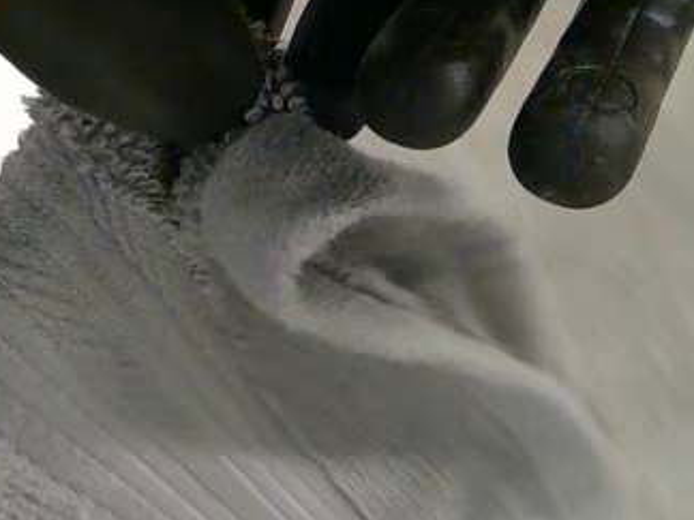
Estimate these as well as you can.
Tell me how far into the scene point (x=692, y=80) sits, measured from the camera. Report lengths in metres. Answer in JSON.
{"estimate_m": 0.575}
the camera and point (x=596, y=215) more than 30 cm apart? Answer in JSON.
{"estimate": true}
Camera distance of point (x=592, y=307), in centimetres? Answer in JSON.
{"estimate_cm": 57.6}
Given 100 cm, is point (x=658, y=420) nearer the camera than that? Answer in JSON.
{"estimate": true}
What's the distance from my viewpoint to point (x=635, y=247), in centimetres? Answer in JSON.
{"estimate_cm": 57.1}
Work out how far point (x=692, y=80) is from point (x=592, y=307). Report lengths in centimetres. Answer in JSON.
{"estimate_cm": 16.9}
